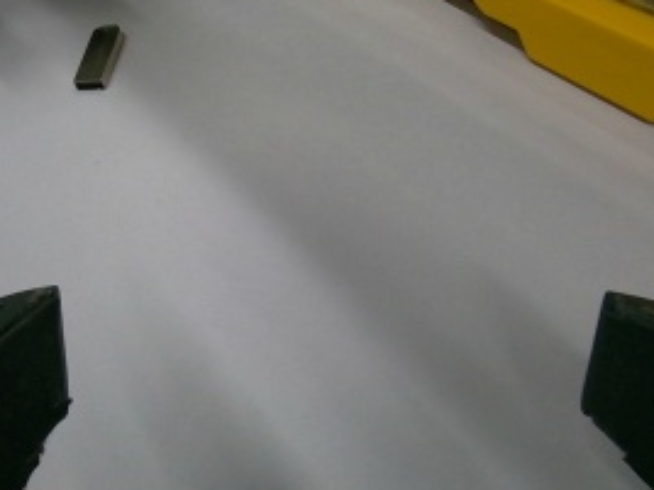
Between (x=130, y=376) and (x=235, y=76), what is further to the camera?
(x=235, y=76)

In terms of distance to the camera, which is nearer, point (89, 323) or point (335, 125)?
point (89, 323)

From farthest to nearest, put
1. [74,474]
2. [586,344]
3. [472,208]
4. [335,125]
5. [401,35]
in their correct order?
[401,35], [335,125], [472,208], [586,344], [74,474]

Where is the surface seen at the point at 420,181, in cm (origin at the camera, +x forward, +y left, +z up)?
(17.5, -2.9, 2.0)

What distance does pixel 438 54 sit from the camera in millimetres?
210

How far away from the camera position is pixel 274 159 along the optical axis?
0.18m

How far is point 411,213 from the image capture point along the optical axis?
167mm

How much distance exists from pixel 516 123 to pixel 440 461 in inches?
4.64

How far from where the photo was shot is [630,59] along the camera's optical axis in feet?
0.62

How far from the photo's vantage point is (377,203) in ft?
0.56

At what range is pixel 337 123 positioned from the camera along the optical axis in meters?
0.19

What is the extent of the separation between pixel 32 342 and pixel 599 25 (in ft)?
0.65

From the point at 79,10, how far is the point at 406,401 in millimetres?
226

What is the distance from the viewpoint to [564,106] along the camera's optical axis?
0.19 metres

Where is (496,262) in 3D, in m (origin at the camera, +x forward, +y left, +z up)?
(0.157, -0.048, -0.005)

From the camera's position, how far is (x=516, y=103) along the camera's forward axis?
0.20 m

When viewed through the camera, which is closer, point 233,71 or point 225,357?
point 225,357

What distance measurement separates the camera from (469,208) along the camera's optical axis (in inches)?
6.63

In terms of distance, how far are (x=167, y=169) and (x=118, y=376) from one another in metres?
0.07

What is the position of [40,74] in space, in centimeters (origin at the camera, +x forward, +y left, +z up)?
(21.3, 12.0, 7.2)

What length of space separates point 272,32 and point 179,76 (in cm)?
4.4

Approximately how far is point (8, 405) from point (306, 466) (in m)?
0.07

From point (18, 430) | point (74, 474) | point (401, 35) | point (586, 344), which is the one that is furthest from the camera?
point (401, 35)
